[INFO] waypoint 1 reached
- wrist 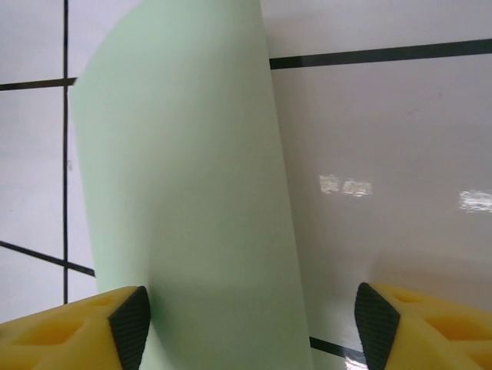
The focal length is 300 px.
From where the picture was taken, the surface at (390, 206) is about 10 centimetres away.
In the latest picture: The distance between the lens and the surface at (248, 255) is 10 centimetres.
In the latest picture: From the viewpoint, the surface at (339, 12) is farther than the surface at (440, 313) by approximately 3 centimetres.
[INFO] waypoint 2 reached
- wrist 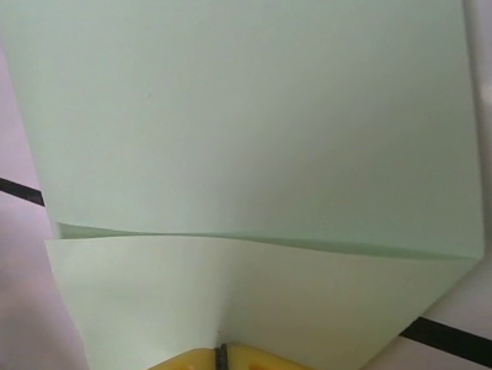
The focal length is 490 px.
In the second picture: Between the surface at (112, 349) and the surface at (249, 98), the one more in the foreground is the surface at (249, 98).
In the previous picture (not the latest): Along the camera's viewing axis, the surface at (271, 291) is 10 centimetres out.
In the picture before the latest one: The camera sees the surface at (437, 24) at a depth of 9 centimetres.
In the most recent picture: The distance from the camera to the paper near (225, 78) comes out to 8 centimetres.
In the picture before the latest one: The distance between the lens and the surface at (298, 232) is 11 centimetres.
